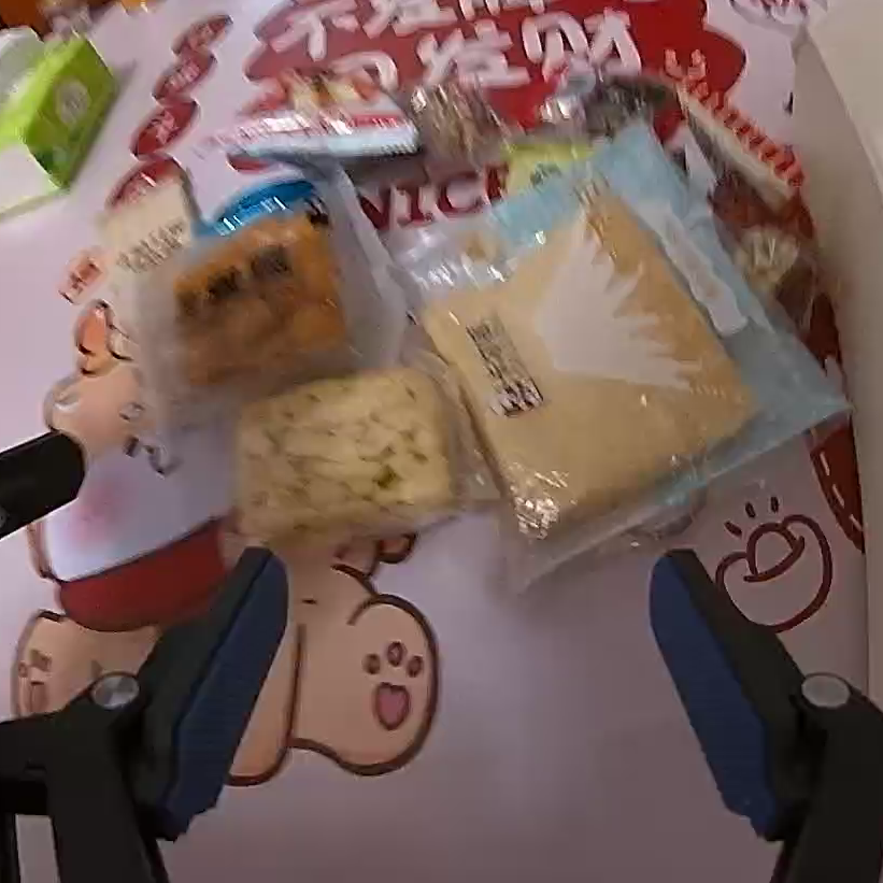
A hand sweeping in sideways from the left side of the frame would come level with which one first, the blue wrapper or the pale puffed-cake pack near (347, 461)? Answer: The pale puffed-cake pack.
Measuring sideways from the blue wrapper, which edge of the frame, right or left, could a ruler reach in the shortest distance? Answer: Right.
